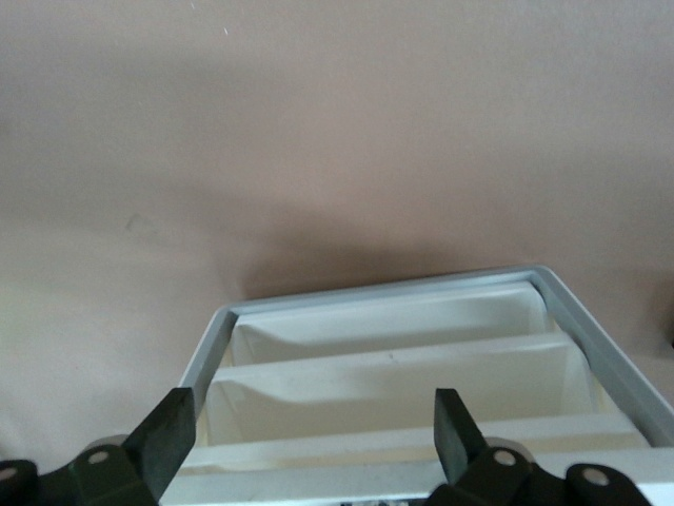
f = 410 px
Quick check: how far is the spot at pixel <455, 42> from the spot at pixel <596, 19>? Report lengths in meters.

Roughly 0.087 meters in a straight line.

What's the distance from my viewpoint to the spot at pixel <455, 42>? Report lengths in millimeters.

The spot at pixel <455, 42> sits about 268 millimeters away.

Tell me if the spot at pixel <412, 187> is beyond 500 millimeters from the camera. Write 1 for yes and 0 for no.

0

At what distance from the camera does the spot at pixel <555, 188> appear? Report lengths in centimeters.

The spot at pixel <555, 188> sits about 30.8 centimeters away.

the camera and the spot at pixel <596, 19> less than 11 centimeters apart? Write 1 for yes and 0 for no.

0

